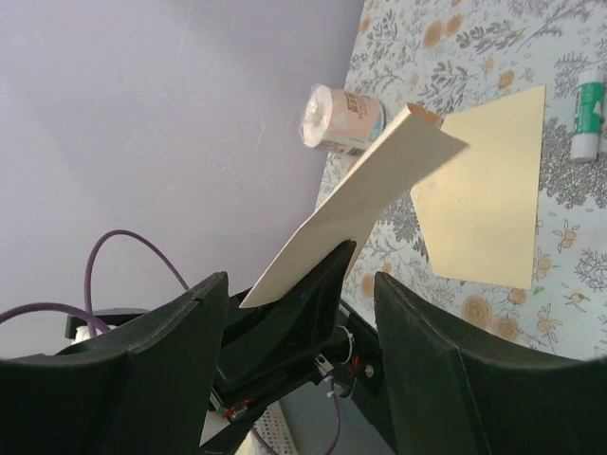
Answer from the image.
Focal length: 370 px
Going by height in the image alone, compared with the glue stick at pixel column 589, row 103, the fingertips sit lower.
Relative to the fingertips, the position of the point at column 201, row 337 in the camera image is lower.
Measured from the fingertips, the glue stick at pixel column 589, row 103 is 34.8 centimeters away.
